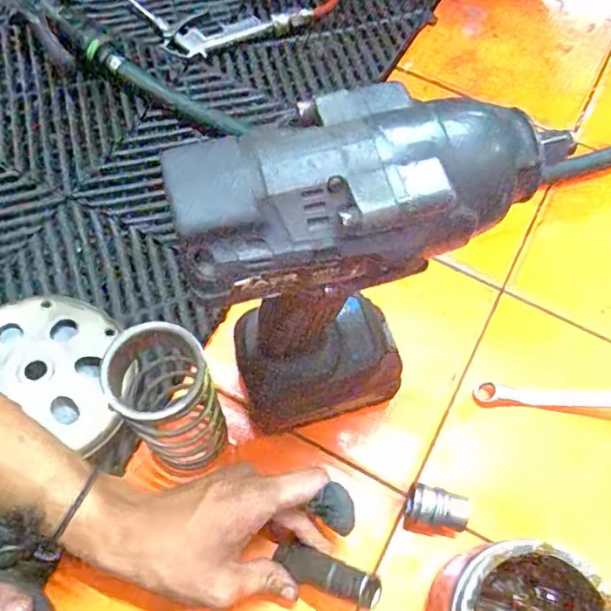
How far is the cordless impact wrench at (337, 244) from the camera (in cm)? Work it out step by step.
Edge pixels: (186, 277), (573, 142)
Real size across the line of sight ≈ 23.2 cm
Apparent size = sqrt((573 - 186)^2 + (277 - 142)^2) = 410 px
Focal length ≈ 580 px
Depth = focal length * real size / apparent size = 580 * 23.2 / 410 = 32.8 cm
